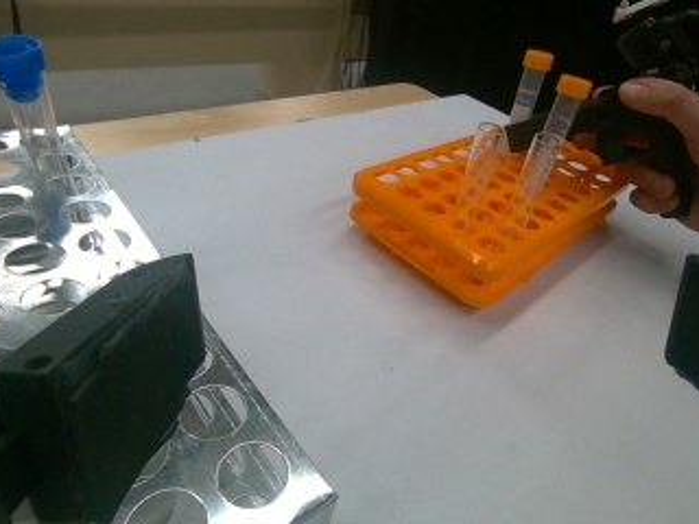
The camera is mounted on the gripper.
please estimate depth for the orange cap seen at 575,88 30.1cm
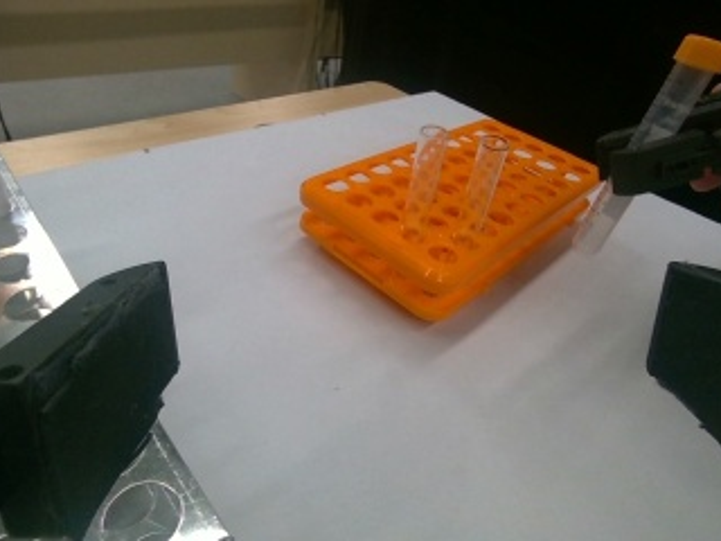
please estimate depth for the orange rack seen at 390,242 28.5cm
